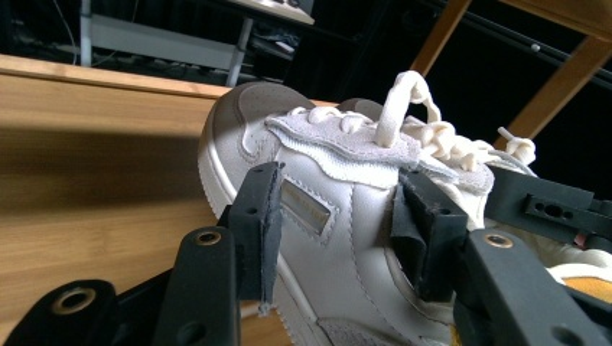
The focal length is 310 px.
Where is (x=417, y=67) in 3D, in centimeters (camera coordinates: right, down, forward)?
(13.0, -12.4, 36.4)

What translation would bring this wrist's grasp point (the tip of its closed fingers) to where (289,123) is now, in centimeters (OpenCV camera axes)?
(-1.6, -2.7, 0.6)

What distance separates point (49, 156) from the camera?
0.175 meters

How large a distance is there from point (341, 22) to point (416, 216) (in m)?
1.485

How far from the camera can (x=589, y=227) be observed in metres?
0.110

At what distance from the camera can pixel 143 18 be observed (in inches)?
63.63

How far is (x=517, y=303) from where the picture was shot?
2.04 inches

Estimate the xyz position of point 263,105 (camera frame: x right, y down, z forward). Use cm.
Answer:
(-2.1, -3.3, 15.2)

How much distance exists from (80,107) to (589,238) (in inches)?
11.36

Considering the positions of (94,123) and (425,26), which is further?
(425,26)

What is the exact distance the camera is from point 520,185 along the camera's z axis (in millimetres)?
126

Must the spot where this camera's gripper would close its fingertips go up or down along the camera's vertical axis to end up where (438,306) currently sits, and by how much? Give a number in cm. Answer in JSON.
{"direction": "down", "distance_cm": 2.7}

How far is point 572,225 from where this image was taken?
114mm

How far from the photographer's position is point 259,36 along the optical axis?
194.5cm

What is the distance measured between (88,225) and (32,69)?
150mm

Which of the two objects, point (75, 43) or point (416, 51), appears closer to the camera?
point (416, 51)

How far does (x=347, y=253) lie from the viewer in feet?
0.293

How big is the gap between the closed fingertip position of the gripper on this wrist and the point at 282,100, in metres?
0.072

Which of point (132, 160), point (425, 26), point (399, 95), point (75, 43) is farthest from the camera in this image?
point (75, 43)

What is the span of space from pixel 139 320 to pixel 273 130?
0.252 feet

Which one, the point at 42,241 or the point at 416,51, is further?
the point at 416,51

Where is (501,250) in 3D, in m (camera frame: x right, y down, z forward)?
(0.040, 0.016, 0.064)

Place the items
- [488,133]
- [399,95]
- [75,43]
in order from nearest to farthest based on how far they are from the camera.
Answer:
[399,95], [488,133], [75,43]

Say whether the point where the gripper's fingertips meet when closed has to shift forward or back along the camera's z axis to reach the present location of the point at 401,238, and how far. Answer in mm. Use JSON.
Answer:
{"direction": "back", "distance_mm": 32}

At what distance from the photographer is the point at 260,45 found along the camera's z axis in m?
1.895

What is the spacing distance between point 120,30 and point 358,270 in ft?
6.138

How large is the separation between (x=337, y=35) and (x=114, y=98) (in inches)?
51.69
